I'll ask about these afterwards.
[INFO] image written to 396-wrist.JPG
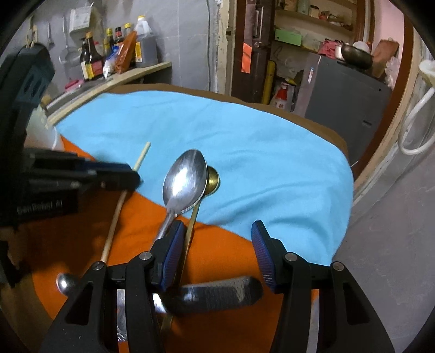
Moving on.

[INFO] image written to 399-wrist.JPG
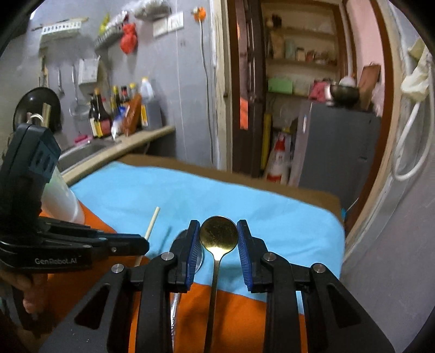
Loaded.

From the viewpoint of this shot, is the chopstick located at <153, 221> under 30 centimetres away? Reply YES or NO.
YES

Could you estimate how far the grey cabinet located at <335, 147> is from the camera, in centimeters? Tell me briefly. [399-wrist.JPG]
Close to 75.6 centimetres.

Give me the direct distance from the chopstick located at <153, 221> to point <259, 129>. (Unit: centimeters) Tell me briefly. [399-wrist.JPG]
~136.1 centimetres

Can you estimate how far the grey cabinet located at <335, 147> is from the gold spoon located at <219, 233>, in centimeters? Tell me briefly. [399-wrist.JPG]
That's roughly 95.4 centimetres.

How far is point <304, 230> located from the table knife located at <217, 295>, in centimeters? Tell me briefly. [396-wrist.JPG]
Just about 8.2 centimetres.

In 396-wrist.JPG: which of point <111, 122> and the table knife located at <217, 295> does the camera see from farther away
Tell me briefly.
That would be point <111, 122>.

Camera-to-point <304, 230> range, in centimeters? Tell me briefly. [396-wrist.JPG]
I'd estimate 11.7 centimetres.

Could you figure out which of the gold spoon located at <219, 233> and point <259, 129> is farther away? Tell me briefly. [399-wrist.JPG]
Probably point <259, 129>.

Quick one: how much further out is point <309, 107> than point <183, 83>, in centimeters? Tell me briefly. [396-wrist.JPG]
Looks like 12.6 centimetres.

